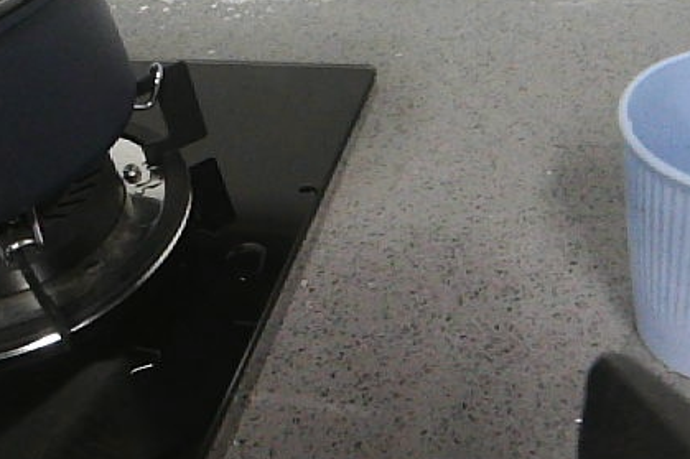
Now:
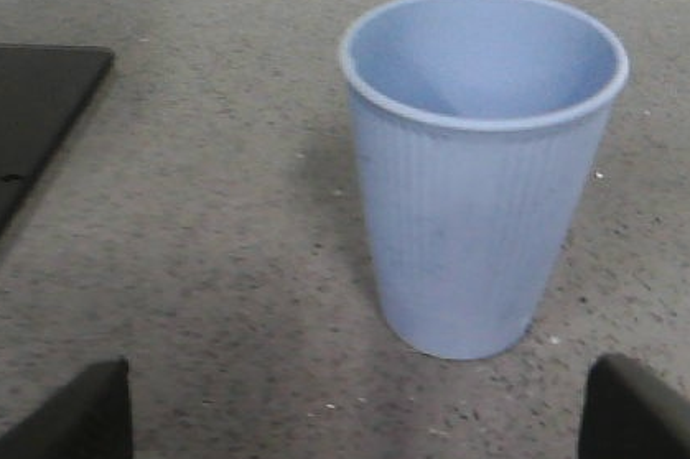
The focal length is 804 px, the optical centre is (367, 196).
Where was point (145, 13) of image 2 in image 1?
[398, 28]
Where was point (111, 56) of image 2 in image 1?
[373, 73]
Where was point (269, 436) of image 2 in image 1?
[543, 435]
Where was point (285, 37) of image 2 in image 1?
[528, 50]
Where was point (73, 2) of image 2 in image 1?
[334, 17]
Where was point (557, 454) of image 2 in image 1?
out of view
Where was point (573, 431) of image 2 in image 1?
out of view
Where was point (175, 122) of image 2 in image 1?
[434, 137]
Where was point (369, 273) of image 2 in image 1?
[623, 292]
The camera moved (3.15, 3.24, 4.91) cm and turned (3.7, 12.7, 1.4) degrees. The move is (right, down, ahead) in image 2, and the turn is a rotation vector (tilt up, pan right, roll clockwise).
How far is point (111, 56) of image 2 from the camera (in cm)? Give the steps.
Same point in image 1: (373, 73)
Lens distortion: small
With the camera's turn undone = (373, 73) rotated by (-3.7, -12.7, -1.4) degrees = (190, 126)
Parallax in x = 190 - 111 = 79 px
Pixels from centre = 190 - 367 = -177 px
Depth = (focal length · move right - pixels from centre · move ahead) / parallax = (804 · 3.15 - (-177) · 4.91) / 79 = (2532.6 - (-869.07)) / 79 = 3401.67 / 79 = 43.1 cm
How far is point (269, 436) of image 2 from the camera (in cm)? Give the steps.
Same point in image 1: (543, 435)
Lens distortion: small
With the camera's turn undone = (543, 435) rotated by (-3.7, -12.7, -1.4) degrees = (370, 484)
Parallax in x = 370 - 269 = 101 px
Pixels from centre = 370 - 367 = 3 px
Depth = (focal length · move right - pixels from centre · move ahead) / parallax = (804 · 3.15 - 3 · 4.91) / 101 = (2532.6 - 14.73) / 101 = 2517.87 / 101 = 24.9 cm
